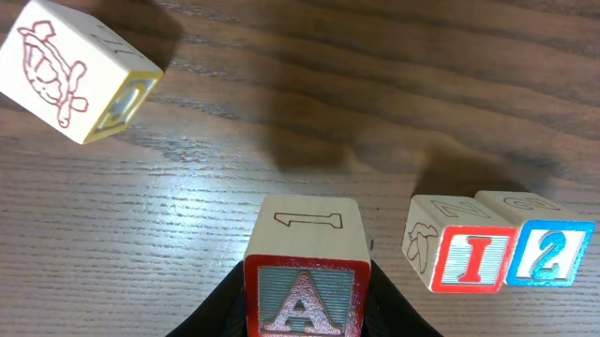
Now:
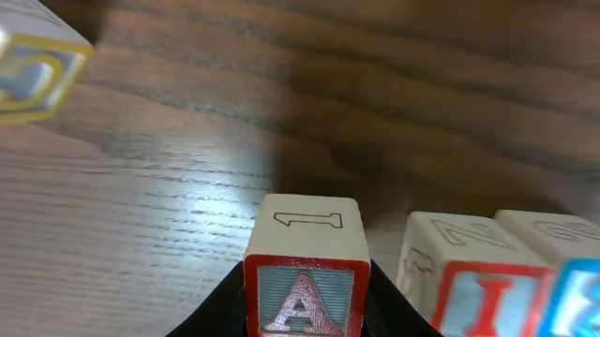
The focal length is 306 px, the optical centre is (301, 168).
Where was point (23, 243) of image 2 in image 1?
[93, 237]
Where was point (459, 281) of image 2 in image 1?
[455, 241]
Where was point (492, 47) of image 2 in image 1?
[471, 69]
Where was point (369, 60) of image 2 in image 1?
[382, 80]
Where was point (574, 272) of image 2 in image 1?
[531, 230]
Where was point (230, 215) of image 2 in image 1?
hidden
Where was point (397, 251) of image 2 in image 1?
[403, 226]
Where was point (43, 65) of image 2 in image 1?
[136, 90]
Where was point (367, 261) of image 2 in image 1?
on the gripper
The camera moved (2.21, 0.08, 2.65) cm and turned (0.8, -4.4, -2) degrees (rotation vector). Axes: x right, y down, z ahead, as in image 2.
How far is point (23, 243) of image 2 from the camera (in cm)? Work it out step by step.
Same point in image 1: (93, 237)
Lens distortion: small
Corrected for the turn = (93, 237) rotated by (-0.8, 4.4, 2) degrees = (123, 232)
Disparity in x = 123 - 23 = 100 px
Pixels from centre = 123 - 301 = -178 px
Depth = (focal length × move right - pixels from centre × move ahead) / disparity = (306 × 2.21 - (-178) × 2.65) / 100 = (676.26 - (-471.7)) / 100 = 1147.96 / 100 = 11.5 cm
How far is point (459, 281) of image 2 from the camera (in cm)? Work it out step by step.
Same point in image 1: (455, 241)
Lens distortion: small
Corrected for the turn = (455, 241) rotated by (-0.8, 4.4, 2) degrees = (483, 255)
Disparity in y = 255 - 281 = -26 px
Pixels from centre = 255 - 168 = 87 px
Depth = (focal length × move down - pixels from centre × move ahead) / disparity = (306 × 0.08 - 87 × 2.65) / (-26) = (24.48 - 230.55) / (-26) = -206.07 / (-26) = 7.9 cm
